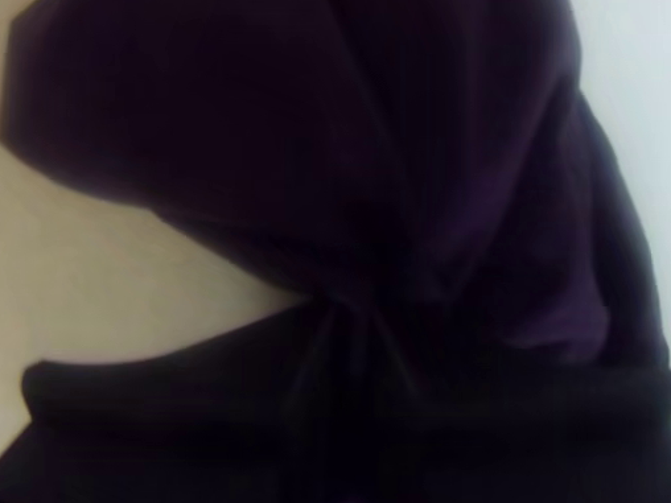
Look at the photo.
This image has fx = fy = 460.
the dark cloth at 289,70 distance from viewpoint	11.8 cm
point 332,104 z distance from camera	11.6 cm
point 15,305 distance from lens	11.5 cm
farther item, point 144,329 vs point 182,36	Point 144,329
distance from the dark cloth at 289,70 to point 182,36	3.5 cm
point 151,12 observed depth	11.5 cm
